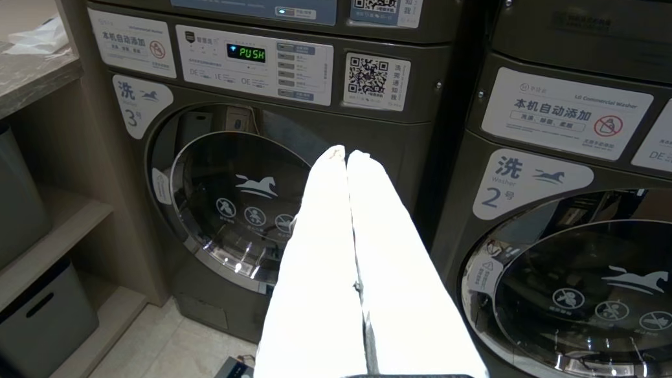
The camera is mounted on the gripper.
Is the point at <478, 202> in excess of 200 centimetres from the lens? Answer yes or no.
No.
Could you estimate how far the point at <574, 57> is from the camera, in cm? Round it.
Depth: 57 centimetres.
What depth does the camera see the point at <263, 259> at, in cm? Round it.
The point at <263, 259> sits about 104 centimetres away.
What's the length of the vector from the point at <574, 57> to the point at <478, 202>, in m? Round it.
0.27 metres or so.
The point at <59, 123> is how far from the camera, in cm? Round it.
97 centimetres, roughly.
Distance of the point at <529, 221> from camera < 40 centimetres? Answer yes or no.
No.
